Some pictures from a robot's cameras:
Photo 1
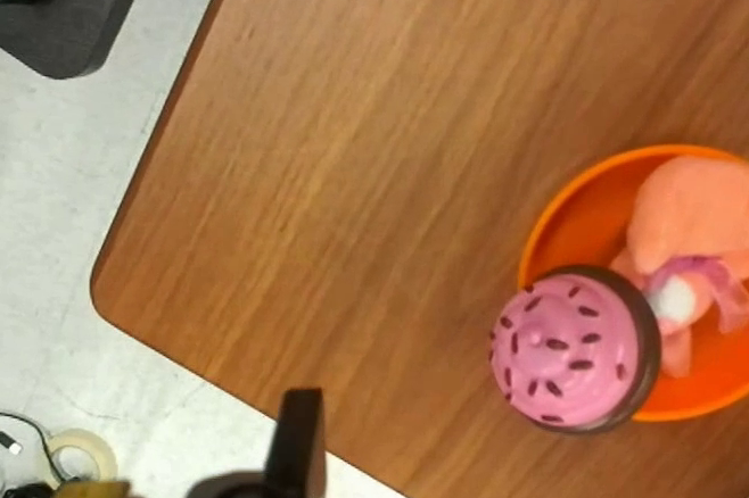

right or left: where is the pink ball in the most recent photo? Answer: right
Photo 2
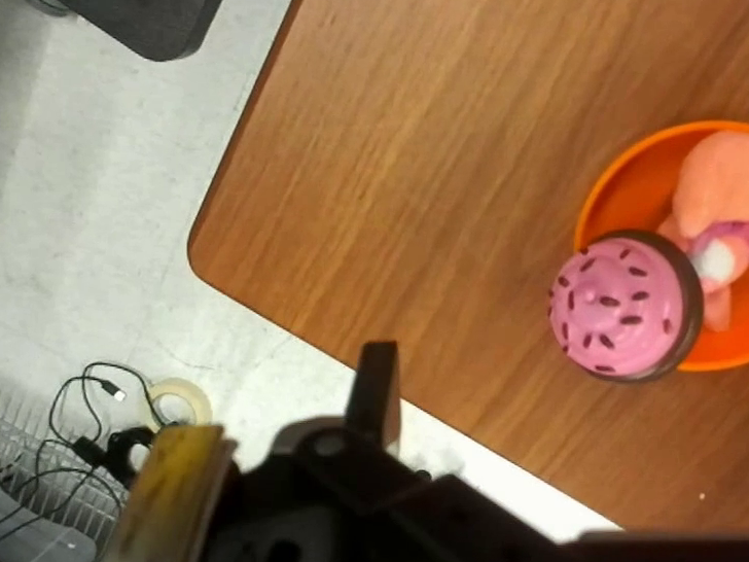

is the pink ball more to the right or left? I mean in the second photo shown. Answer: right
